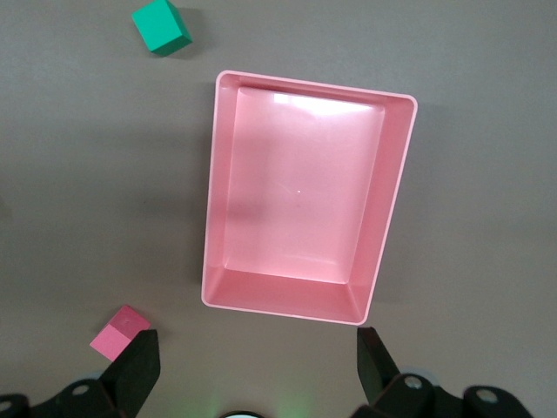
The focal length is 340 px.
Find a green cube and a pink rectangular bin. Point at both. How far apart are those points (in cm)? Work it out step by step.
Green cube: at (159, 23), depth ≈ 42.8 cm
Pink rectangular bin: at (308, 156), depth ≈ 52.0 cm
Offset across the image ≈ 25.2 cm
Depth offset = 52.0 − 42.8 = 9.2 cm
Distance = √(offset across the image² + depth offset²) = √(25.2² + 9.2²) = 26.8 cm
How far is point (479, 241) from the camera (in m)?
0.552
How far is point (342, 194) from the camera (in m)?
0.535
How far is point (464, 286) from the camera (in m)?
0.577
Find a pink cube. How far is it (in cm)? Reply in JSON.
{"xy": [126, 324], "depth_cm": 58.2}
